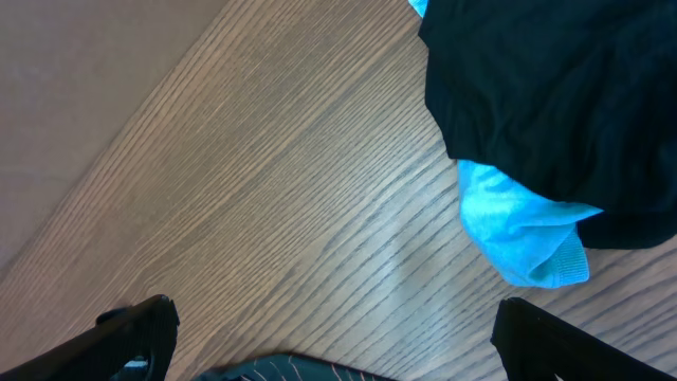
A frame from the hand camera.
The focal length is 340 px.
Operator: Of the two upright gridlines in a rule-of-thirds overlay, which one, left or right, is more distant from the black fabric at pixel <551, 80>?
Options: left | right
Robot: left
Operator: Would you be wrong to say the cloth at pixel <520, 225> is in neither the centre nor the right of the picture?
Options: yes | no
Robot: yes
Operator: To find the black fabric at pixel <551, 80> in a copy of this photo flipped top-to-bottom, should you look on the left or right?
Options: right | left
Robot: right
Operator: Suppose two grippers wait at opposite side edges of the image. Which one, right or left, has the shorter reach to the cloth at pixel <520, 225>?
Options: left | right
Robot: right
